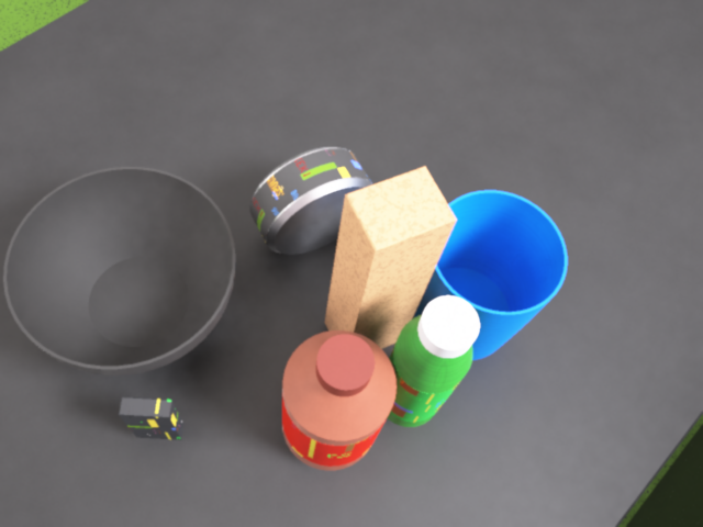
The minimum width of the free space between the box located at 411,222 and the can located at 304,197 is 2 inches.
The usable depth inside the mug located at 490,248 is 4 inches.
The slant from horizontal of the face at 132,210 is 58°.
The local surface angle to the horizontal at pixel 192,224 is 60°.
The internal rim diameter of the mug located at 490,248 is 3 inches.
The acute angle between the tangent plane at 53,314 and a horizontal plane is 53°.
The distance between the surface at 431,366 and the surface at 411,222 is 3 inches.
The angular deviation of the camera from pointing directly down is 26°.
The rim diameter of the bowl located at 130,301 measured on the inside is 5 inches.
